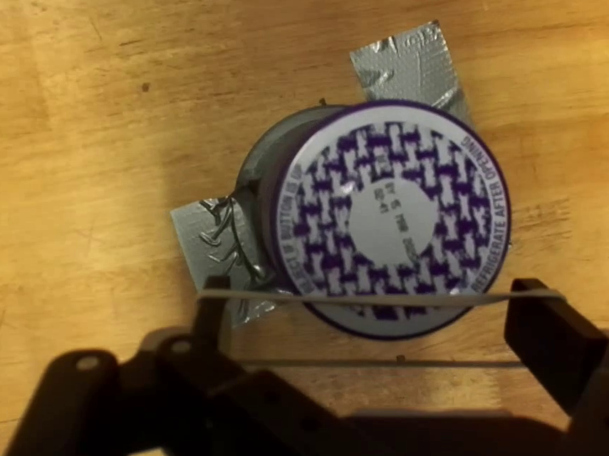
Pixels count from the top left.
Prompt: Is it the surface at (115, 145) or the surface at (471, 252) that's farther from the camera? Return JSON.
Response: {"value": "surface at (115, 145)"}

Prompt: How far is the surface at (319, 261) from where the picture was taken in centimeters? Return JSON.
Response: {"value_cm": 13.3}

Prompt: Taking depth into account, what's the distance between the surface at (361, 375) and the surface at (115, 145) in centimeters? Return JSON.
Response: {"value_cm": 17.9}

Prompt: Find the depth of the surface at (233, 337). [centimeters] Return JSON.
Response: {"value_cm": 27.8}

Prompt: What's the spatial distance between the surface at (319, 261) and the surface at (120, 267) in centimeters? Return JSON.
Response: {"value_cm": 17.2}

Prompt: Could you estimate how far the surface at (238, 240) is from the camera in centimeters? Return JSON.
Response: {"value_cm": 27.0}

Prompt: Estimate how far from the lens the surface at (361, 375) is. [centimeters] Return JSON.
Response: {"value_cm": 28.4}

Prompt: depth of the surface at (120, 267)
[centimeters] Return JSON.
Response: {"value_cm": 27.2}

